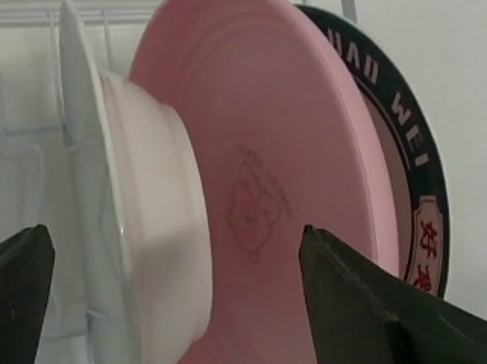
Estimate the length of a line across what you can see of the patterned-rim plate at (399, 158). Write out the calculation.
Physical size ~ 10.2 cm
Edge pixels: (346, 21), (446, 283)
Apparent size = sqrt((446 - 346)**2 + (283 - 21)**2) = 280 px
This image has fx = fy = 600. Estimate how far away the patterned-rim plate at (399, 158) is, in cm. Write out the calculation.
Depth = focal length * physical size / apparent size = 600 * 10.2 / 280 = 21.9 cm
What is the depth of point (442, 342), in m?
0.07
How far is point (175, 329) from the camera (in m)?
0.19
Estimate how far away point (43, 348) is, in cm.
32.5
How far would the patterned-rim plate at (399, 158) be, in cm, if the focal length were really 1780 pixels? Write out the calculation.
Depth = focal length * physical size / apparent size = 1780 * 10.2 / 280 = 64.8 cm
